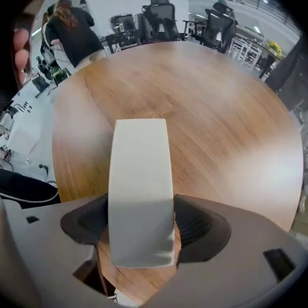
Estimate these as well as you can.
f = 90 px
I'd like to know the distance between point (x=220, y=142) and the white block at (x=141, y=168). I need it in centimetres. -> 12.6cm
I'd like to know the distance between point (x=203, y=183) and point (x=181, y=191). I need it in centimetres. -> 3.0cm
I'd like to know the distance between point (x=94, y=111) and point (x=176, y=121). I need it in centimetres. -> 16.0cm
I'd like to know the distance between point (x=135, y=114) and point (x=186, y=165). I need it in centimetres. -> 11.0cm
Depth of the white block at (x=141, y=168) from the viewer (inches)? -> 2.9in
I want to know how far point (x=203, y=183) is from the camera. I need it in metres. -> 0.106m
